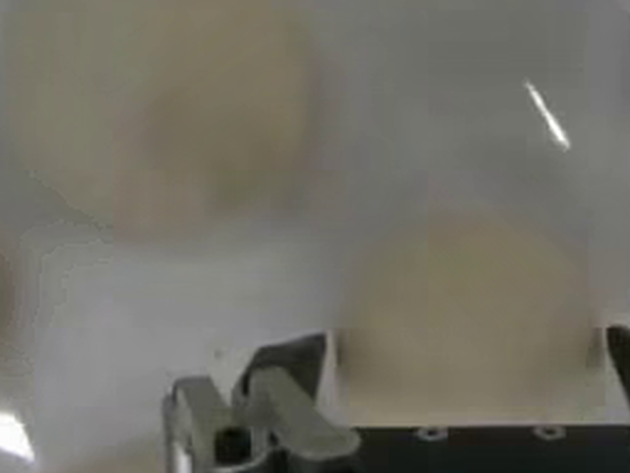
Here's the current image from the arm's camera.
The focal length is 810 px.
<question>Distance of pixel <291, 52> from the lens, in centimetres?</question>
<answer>About 22.8 cm from the camera.</answer>
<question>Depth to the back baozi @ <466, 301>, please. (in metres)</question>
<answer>The back baozi @ <466, 301> sits about 0.240 m away.</answer>
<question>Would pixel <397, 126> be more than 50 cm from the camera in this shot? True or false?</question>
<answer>false</answer>
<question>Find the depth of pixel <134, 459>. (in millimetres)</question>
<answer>I'd say 239 mm.</answer>
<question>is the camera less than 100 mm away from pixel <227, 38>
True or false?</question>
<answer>false</answer>
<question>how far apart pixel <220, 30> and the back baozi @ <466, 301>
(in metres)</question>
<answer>roughly 0.105 m</answer>
